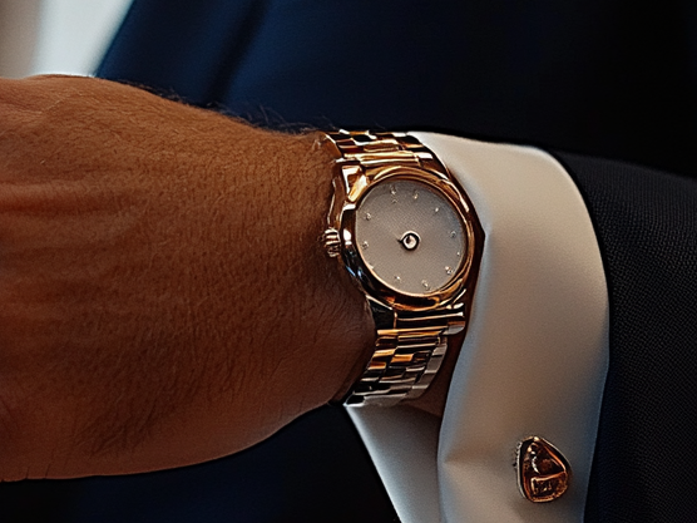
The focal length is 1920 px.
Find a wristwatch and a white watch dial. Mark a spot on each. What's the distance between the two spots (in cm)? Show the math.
Wristwatch: at (403, 256), depth ≈ 40.5 cm
White watch dial: at (411, 236), depth ≈ 40.8 cm
Gap in the image plane ≈ 0.5 cm
Depth gap = 40.8 - 40.5 = 0.3 cm
Total distance = √(gap in the image plane² + depth gap²) = √(0.5² + 0.3²) = 0.6 cm
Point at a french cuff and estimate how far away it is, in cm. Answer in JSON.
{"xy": [507, 370], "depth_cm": 41.7}
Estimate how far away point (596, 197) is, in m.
0.43
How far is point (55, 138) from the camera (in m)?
0.39
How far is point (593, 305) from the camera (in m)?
0.42
